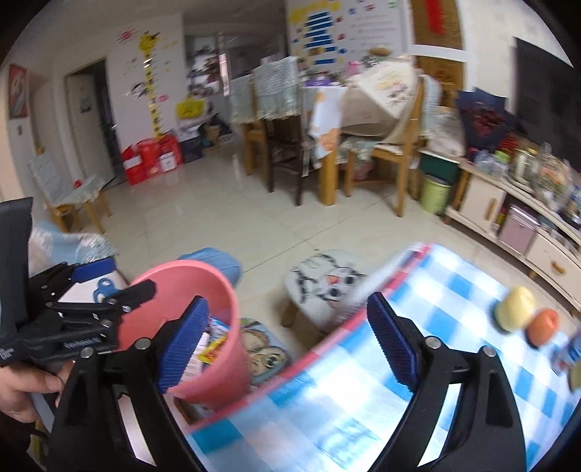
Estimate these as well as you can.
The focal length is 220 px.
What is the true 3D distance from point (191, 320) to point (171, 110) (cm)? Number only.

326.9

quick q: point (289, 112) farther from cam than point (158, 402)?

yes

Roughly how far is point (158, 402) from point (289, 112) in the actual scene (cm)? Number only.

121.3

